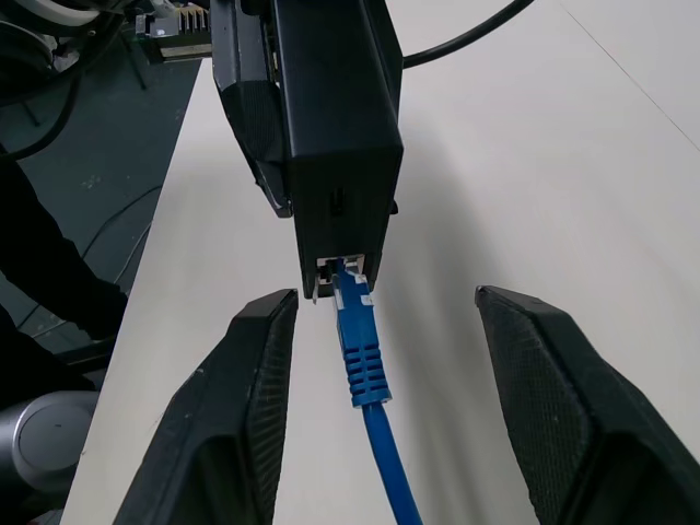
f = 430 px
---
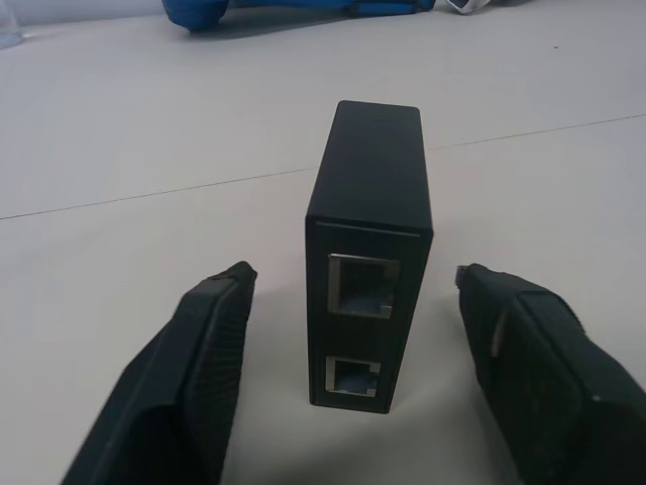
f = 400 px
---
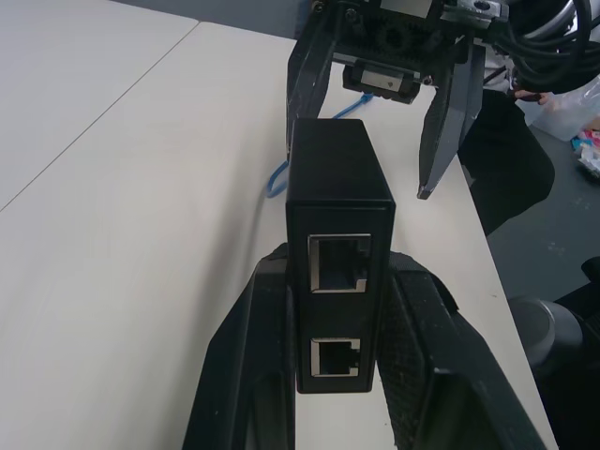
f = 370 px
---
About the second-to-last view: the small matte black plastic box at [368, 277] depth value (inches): 3
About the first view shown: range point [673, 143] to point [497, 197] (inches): 5
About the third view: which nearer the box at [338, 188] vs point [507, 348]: box at [338, 188]
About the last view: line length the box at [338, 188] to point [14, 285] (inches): 9
